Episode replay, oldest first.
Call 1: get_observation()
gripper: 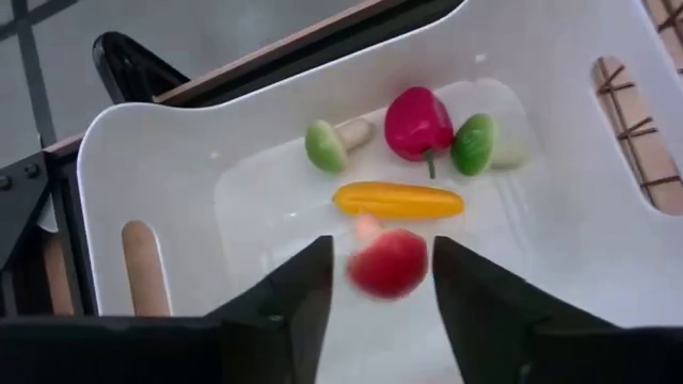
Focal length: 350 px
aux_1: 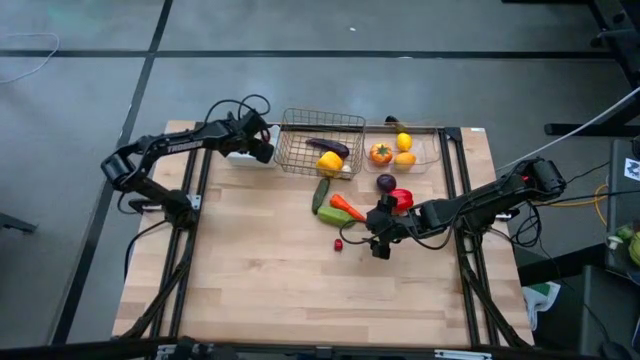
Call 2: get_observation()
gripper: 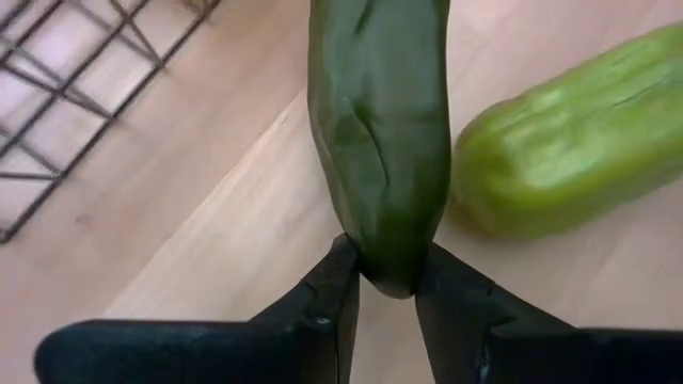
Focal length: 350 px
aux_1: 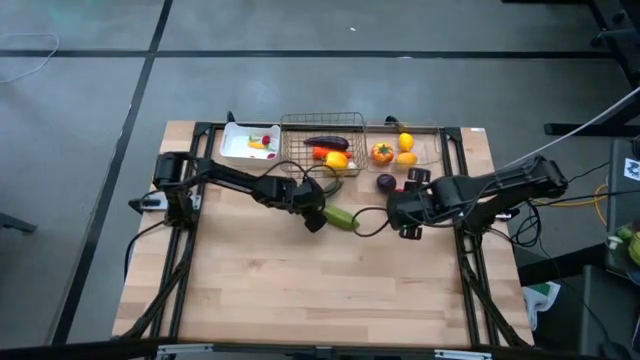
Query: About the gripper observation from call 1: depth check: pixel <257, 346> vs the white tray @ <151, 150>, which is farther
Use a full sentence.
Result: From the camera's viewpoint, the farther of pixel <257, 346> and the white tray @ <151, 150> is the white tray @ <151, 150>.
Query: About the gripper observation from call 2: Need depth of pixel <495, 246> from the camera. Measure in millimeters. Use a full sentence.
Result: Pixel <495, 246> is at a depth of 141 millimeters.
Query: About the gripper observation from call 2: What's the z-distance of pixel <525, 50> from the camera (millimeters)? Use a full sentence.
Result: Along the camera's viewing axis, pixel <525, 50> is 157 millimeters out.
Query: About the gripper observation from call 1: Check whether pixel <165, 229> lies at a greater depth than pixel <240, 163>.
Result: nope
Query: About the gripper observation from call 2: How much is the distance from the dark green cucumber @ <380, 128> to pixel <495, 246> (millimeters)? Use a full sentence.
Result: From the dark green cucumber @ <380, 128> to pixel <495, 246> it is 93 millimeters.
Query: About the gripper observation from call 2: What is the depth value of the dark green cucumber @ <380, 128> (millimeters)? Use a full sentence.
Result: The range from the camera to the dark green cucumber @ <380, 128> is 75 millimeters.
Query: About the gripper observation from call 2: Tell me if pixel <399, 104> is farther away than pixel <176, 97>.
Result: nope
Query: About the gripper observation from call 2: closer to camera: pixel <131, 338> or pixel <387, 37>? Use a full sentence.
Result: Of pixel <131, 338> and pixel <387, 37>, the shallower in depth is pixel <131, 338>.
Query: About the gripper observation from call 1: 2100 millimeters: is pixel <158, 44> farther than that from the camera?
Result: nope
